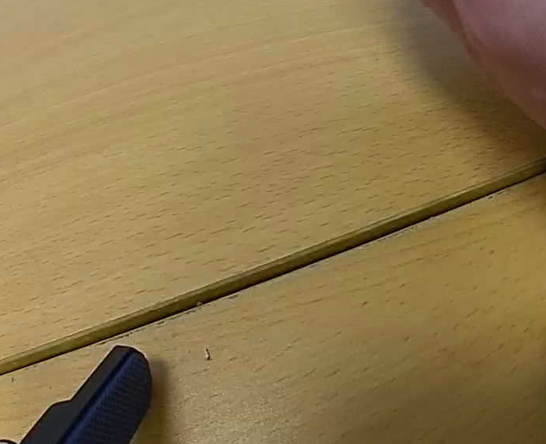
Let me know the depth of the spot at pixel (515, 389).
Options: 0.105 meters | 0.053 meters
0.105 meters
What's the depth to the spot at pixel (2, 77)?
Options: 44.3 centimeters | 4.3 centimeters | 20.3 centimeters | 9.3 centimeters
20.3 centimeters
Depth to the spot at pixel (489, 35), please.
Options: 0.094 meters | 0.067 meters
0.094 meters
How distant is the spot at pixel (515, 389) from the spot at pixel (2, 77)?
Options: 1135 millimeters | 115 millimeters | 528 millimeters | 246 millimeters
246 millimeters
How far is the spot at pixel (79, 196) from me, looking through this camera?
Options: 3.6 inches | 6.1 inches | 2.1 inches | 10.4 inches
6.1 inches
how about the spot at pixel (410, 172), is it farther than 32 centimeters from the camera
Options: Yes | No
No
